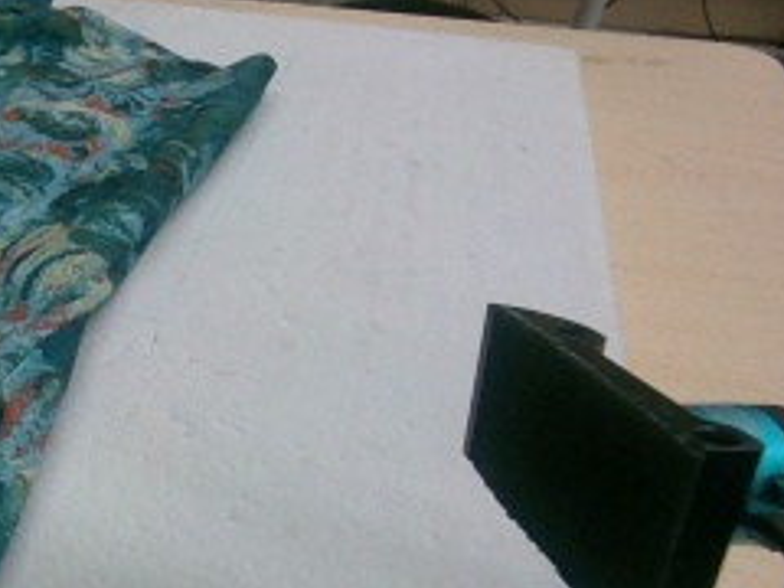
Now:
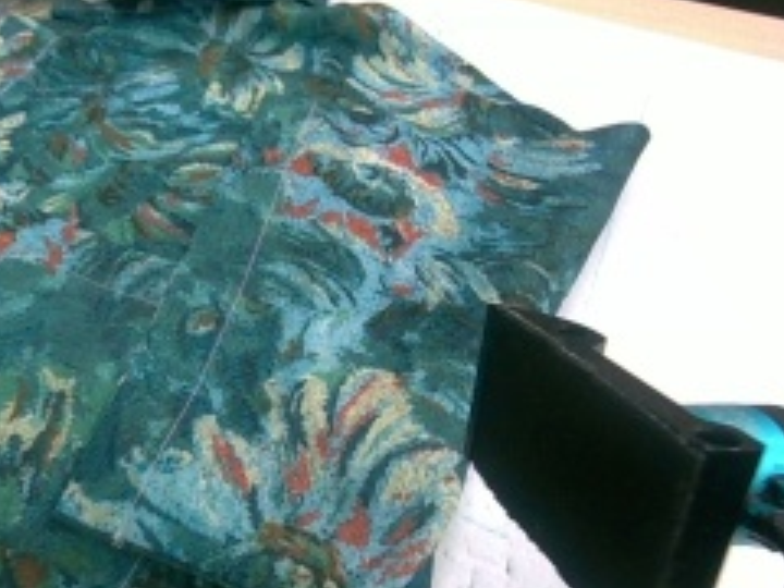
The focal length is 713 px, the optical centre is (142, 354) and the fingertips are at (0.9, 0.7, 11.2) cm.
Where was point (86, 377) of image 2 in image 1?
out of view
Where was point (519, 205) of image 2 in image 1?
[175, 115]
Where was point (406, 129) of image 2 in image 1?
[101, 86]
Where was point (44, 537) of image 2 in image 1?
out of view
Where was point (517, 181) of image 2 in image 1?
[178, 102]
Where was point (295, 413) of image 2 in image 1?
out of view
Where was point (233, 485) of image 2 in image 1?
out of view
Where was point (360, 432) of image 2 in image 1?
[25, 256]
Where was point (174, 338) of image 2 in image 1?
out of view
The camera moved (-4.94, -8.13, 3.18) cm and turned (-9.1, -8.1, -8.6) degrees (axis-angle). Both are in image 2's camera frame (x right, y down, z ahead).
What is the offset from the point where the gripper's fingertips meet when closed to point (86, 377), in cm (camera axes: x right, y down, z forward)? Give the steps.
Same point in image 1: out of view, so can't triangulate
Estimated depth ≈ 18.9 cm
Right of the camera = (x - centre x) * depth / focal length = (86 - 142) * 18.9 / 713 = -1.5 cm
Down from the camera = (y - centre y) * depth / focal length = (377 - 354) * 18.9 / 713 = 0.6 cm
From the fingertips = (right, down, depth) - fingertips = (-1.5, 0.6, 18.9) - (0.9, 0.7, 11.2) = (-2.4, -0.1, 7.7) cm
Between the fingers? no
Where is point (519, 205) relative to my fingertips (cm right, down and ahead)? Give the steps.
Same point in image 1: (175, 115)
Lens distortion: small
With the camera's turn undone = (175, 115) rotated by (9.1, 8.1, 8.6) degrees = (331, -9)
Parallax in y = -9 - 205 = -214 px
Pixels from centre = -9 - 354 = -363 px
Depth = (focal length * move down - pixels from centre * move ahead) / parallax = (713 * (-8.13) - (-363) * 3.18) / (-214) = (-5796.69 - (-1154.34)) / (-214) = -4642.35 / (-214) = 21.7 cm
Right of the camera = (x - centre x) * depth / focal length = (519 - 142) * 21.7 / 713 = 11.5 cm
Down from the camera = (y - centre y) * depth / focal length = (205 - 354) * 21.7 / 713 = -4.5 cm
From the fingertips = (right, down, depth) - fingertips = (11.5, -4.5, 21.7) - (0.9, 0.7, 11.2) = (10.6, -5.2, 10.5) cm
Between the fingers? no
